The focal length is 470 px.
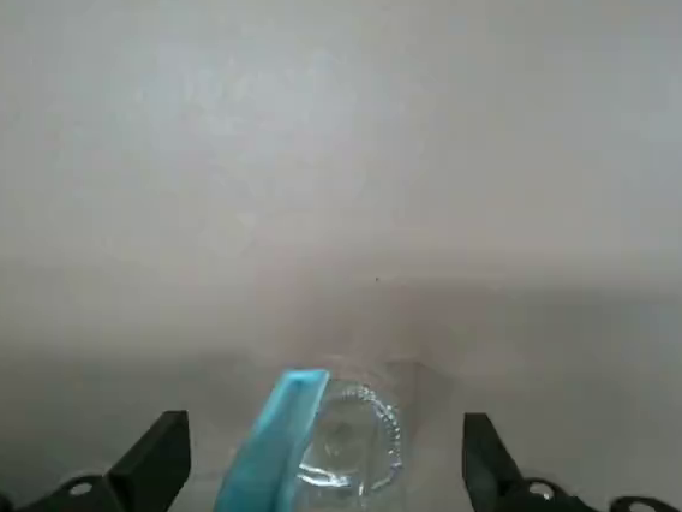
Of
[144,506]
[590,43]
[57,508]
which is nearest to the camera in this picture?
[57,508]

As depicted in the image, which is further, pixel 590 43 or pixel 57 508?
pixel 590 43

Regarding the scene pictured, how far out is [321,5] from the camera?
24.5cm

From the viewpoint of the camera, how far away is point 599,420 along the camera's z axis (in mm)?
251

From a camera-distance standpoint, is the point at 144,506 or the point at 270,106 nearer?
the point at 144,506

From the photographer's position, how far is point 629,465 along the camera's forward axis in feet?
0.826

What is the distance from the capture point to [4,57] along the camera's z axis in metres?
0.267

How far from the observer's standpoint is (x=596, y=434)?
0.252 m

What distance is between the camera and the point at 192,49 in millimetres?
254

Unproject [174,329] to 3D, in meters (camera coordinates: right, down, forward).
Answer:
(-0.097, 0.043, 0.273)

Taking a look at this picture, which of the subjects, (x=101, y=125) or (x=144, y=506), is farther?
(x=101, y=125)

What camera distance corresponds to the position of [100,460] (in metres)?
0.289

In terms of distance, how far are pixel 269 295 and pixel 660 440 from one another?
23.3 centimetres

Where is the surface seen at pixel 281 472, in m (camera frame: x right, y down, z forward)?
(-0.023, 0.084, 0.178)

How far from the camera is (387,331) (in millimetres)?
259

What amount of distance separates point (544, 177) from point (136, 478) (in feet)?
0.735

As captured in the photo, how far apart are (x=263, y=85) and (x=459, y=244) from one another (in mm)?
135

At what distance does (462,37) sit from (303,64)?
0.273ft

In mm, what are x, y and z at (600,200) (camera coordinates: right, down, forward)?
(136, -29, 239)

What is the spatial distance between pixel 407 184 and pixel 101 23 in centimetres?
18.7

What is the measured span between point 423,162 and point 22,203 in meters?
0.232

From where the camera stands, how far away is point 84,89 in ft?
0.865

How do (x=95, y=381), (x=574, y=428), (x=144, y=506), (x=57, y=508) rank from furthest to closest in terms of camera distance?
(x=95, y=381), (x=574, y=428), (x=144, y=506), (x=57, y=508)
